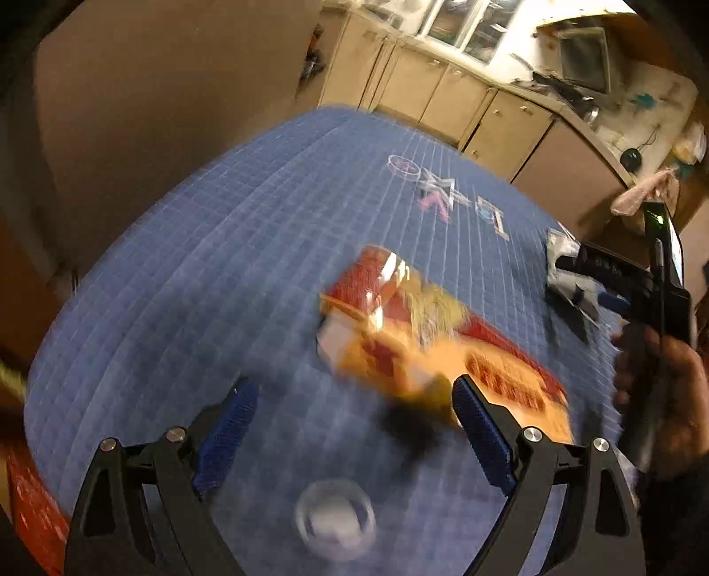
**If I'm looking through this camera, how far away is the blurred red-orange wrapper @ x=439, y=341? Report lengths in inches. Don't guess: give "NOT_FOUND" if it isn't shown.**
5 in

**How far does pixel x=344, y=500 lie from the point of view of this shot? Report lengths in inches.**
4 in

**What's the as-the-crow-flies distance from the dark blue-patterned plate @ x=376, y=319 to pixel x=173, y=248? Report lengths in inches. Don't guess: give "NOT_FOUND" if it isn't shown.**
NOT_FOUND

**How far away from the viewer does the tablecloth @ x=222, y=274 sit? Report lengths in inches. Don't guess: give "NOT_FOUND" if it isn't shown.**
6 in

